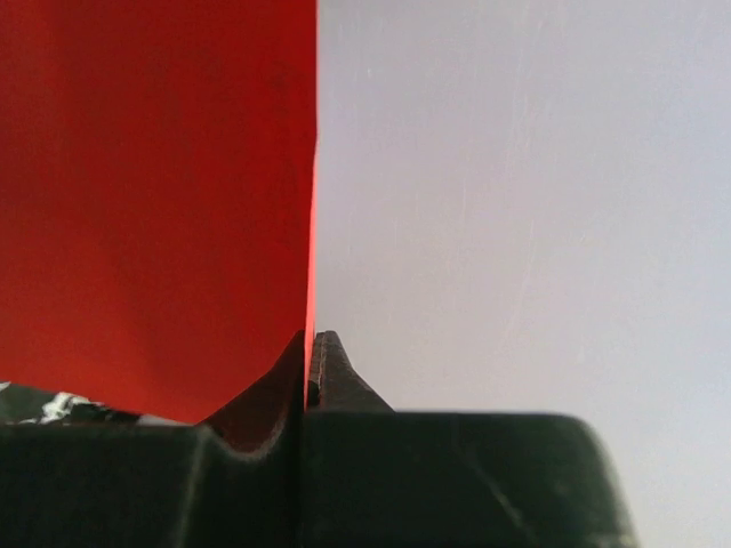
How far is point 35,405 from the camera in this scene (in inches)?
14.99

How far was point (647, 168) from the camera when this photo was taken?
450mm

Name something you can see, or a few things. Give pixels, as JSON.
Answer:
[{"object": "red music sheet", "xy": [81, 171]}]

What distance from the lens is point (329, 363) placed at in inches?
4.25

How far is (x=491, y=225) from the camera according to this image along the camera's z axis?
0.524 meters

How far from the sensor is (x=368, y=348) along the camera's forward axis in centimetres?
64.9

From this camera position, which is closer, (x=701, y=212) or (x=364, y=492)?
(x=364, y=492)

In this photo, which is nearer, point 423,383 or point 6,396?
point 6,396

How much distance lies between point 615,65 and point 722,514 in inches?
18.44

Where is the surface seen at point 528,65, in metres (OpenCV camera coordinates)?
(0.147, -0.189, 0.457)

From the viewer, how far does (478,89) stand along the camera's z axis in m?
0.481

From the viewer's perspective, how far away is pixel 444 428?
0.034 metres

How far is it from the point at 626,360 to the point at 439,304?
0.200 meters

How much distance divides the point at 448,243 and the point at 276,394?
47.5cm

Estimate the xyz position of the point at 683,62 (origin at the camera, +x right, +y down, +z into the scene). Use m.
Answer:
(0.256, -0.171, 0.412)

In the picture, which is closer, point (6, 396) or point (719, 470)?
point (6, 396)

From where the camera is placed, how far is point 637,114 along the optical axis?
43.8 cm

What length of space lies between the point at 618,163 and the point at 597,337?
0.178 m
